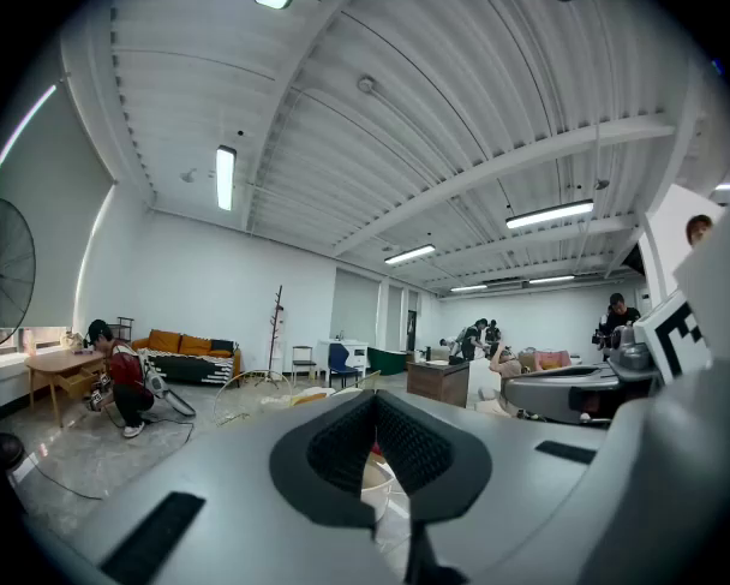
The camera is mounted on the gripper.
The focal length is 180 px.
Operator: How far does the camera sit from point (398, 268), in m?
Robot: 4.87
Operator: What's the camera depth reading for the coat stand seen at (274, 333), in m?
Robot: 2.82
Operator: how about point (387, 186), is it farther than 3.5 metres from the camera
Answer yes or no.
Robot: no
